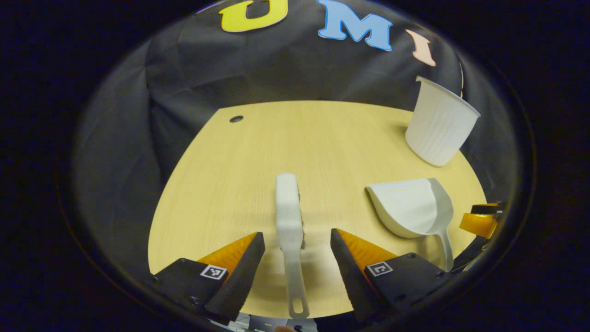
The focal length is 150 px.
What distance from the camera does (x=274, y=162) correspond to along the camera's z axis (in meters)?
0.36

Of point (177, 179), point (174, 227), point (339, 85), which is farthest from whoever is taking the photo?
point (339, 85)

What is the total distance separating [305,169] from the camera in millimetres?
334

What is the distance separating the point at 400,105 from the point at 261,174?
0.74 meters

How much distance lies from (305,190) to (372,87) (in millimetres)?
570

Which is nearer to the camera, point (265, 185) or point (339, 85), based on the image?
point (265, 185)

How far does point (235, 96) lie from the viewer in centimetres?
51.6

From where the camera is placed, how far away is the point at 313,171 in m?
0.33

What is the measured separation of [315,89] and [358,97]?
19.5cm

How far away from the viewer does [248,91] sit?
505 mm

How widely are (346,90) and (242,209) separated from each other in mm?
611

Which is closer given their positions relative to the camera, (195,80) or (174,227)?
(174,227)

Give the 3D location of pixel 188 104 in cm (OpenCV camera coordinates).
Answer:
(-48.5, -33.6, 48.8)

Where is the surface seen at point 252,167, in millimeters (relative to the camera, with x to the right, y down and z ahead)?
(-100, -5, 351)

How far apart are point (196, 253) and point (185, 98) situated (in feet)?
2.23

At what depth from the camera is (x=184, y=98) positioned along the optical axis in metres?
0.46

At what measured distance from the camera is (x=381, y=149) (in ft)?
1.20

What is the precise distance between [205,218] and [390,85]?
0.84 metres

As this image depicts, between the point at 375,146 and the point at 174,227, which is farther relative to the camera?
the point at 375,146

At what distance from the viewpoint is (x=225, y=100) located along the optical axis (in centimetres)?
52.5

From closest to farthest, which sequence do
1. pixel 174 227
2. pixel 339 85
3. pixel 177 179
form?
1. pixel 174 227
2. pixel 177 179
3. pixel 339 85

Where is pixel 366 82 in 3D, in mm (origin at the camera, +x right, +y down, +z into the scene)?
(302, -406, 456)

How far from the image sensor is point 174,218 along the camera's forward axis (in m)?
0.25
